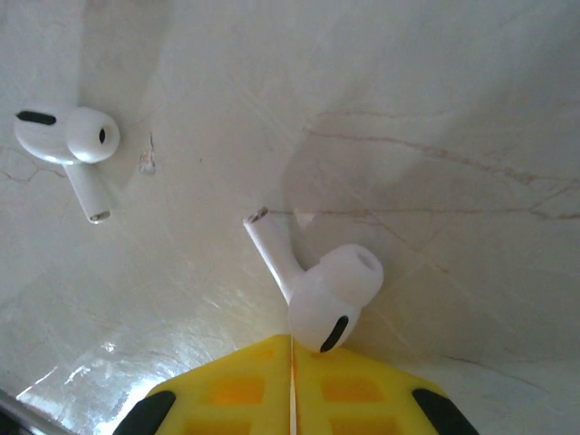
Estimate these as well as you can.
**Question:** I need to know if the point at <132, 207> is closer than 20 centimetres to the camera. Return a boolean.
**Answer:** True

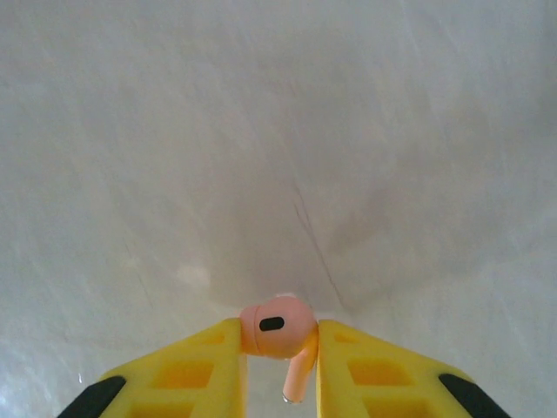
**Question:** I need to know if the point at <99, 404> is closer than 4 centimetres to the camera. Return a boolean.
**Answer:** False

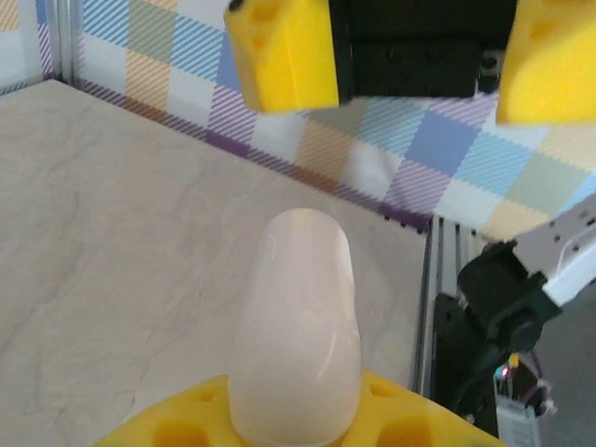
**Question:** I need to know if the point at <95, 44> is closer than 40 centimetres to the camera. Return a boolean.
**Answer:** False

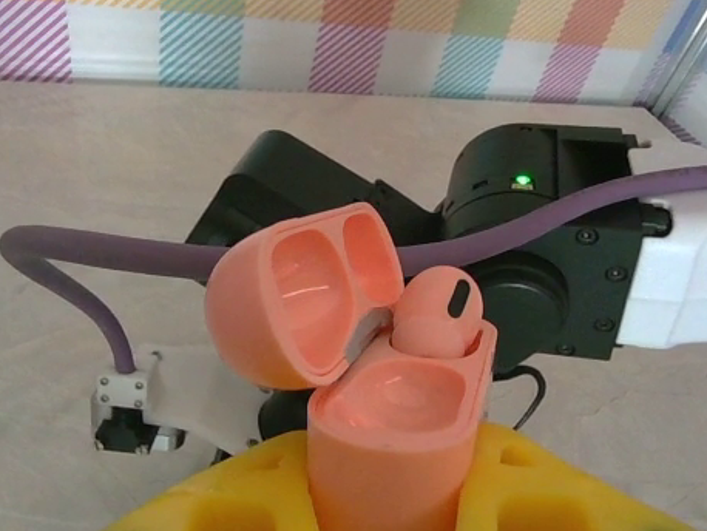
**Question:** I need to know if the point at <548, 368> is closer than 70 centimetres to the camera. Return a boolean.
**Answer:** True

